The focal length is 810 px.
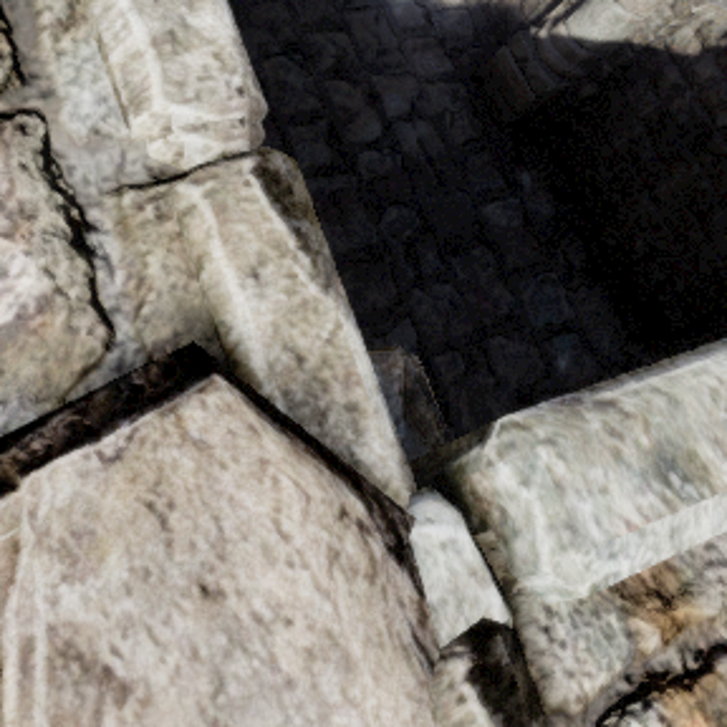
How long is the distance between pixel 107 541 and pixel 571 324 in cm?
1062

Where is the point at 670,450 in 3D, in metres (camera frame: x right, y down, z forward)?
(0.45, 0.11, 1.29)

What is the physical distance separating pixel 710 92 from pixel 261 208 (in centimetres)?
1019

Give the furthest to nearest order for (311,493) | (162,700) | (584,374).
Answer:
(584,374) → (311,493) → (162,700)

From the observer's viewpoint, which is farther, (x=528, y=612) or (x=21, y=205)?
(x=528, y=612)

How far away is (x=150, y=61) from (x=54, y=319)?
0.42 m

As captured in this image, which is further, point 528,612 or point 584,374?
point 584,374

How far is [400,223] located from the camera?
33.9 ft

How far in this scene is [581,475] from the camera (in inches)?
47.2

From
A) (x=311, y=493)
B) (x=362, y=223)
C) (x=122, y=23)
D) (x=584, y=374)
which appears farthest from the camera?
(x=584, y=374)

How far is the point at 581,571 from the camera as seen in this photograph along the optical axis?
1179mm

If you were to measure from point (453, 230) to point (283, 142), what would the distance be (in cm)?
254

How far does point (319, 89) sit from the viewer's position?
1042cm

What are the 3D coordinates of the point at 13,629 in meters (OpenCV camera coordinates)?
(-0.36, 0.26, 0.88)

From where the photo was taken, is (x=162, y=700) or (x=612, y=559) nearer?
(x=162, y=700)

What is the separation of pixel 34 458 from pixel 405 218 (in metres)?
9.69

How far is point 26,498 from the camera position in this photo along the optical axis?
3.07 feet

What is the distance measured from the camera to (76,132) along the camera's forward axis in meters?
1.15

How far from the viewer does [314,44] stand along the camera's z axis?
1062cm

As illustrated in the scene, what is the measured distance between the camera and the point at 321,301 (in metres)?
1.18

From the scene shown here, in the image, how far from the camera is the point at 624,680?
1.29 meters

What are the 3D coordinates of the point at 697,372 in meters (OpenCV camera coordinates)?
(0.53, 0.00, 1.39)

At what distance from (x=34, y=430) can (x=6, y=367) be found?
4.2 inches
